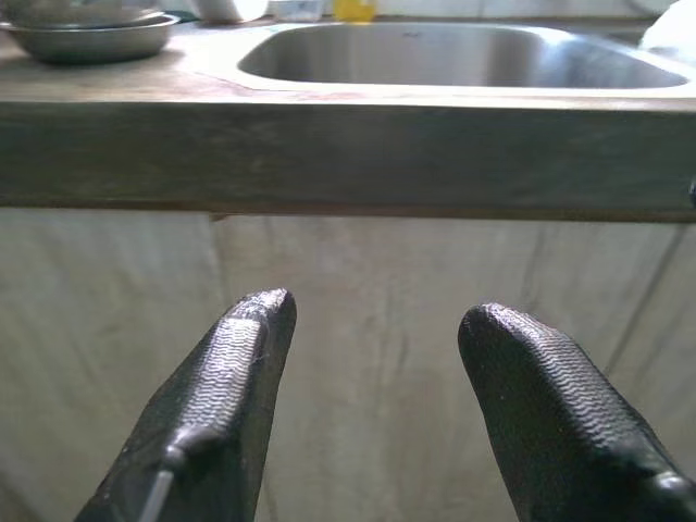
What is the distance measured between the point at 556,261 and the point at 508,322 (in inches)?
12.69

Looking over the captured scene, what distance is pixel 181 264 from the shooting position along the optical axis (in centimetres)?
39.7

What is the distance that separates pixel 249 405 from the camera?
0.064m

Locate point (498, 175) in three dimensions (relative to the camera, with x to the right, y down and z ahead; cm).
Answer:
(10.5, -5.8, 31.0)

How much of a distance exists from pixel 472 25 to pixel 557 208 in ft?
1.663

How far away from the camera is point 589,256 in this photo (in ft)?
1.215

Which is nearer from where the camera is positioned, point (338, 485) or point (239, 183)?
point (239, 183)

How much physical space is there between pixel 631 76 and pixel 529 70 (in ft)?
0.687

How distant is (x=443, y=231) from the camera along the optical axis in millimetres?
358

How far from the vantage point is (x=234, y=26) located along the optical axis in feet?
2.131

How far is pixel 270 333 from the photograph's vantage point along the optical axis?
3.09 inches

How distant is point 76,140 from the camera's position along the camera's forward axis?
1.015ft

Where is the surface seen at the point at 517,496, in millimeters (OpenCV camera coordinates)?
(29, 41, 75)

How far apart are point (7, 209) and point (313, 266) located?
260mm

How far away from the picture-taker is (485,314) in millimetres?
95

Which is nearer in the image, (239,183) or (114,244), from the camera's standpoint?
(239,183)

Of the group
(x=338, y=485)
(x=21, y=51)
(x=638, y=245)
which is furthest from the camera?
(x=338, y=485)

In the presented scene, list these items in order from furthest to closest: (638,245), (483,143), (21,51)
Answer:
(21,51)
(638,245)
(483,143)

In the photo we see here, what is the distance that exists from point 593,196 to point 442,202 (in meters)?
0.109

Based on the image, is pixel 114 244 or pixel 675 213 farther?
pixel 114 244

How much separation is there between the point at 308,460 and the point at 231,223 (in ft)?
1.217

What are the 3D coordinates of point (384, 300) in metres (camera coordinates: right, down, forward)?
(0.032, 0.039, 0.409)

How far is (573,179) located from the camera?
310 mm
